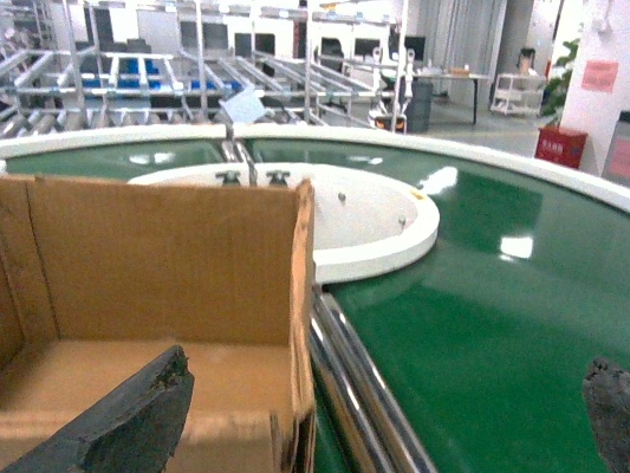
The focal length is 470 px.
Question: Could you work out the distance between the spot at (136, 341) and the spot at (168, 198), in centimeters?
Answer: Roughly 16.9 cm in a straight line.

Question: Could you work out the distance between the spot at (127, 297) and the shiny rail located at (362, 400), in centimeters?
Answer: Roughly 26.3 cm in a straight line.

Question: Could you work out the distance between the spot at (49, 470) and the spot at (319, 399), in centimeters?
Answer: Roughly 44.6 cm in a straight line.

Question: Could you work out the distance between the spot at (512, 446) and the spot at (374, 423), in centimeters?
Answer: Roughly 13.1 cm in a straight line.

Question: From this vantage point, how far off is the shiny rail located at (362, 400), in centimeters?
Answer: Somewhere near 47.4 cm.

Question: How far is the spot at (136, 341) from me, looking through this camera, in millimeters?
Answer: I'd estimate 518 mm.

